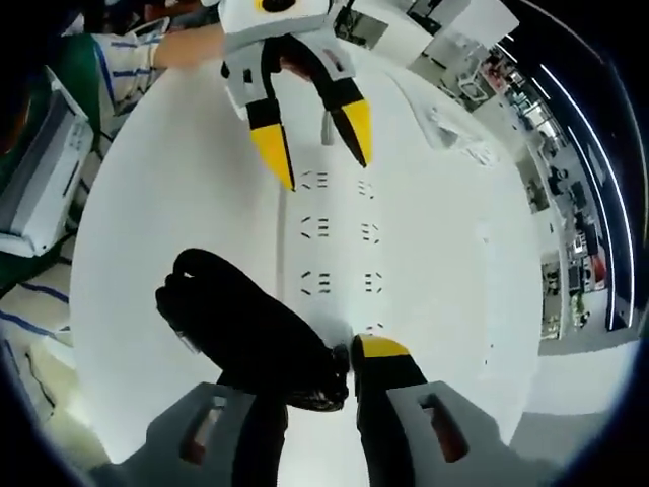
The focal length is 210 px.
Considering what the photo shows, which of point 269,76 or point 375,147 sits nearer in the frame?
point 269,76

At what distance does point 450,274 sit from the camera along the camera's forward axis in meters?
0.27

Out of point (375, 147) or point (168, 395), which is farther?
point (375, 147)

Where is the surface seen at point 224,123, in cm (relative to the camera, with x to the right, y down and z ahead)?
(-11.4, -14.1, 20.6)

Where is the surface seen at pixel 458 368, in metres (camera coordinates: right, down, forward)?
(0.213, 0.195, 0.240)

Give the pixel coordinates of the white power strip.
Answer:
[340,249]

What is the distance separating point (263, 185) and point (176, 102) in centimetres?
18.4

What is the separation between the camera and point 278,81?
0.25m

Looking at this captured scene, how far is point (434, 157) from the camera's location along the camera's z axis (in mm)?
318

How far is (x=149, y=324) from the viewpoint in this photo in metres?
0.14

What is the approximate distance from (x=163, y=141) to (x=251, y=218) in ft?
0.49

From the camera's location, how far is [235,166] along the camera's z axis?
0.20 meters

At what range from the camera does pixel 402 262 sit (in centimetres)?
23.9

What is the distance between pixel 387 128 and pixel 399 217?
0.15m

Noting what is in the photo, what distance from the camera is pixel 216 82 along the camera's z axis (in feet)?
0.70

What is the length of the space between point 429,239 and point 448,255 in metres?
0.04

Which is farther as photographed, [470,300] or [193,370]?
[470,300]

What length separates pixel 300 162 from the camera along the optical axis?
0.732ft
